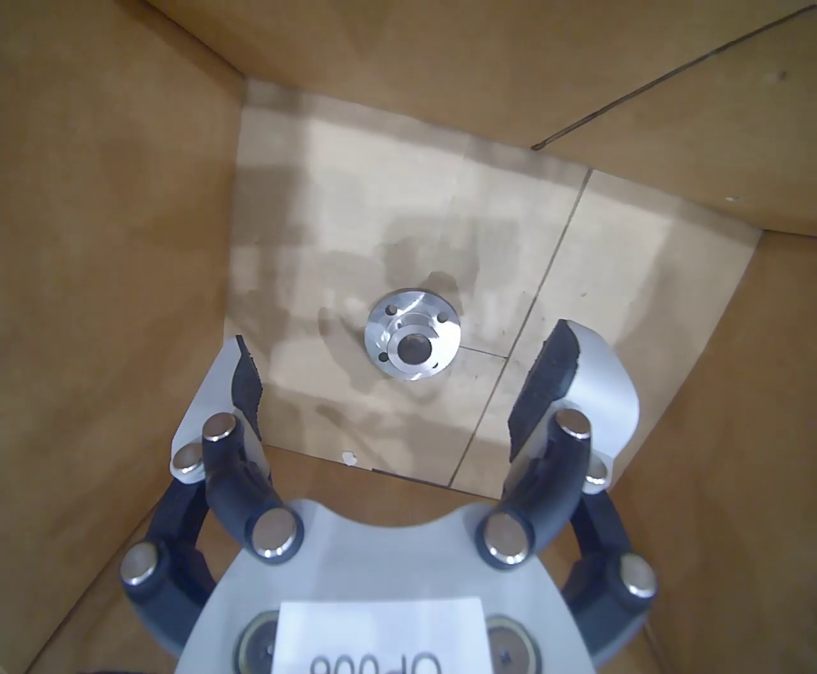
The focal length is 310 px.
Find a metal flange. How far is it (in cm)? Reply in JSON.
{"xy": [413, 345], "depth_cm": 17.9}
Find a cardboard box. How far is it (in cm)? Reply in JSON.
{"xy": [116, 190], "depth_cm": 9.3}
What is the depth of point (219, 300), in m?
0.175
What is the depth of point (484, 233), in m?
0.165
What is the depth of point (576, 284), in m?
0.171
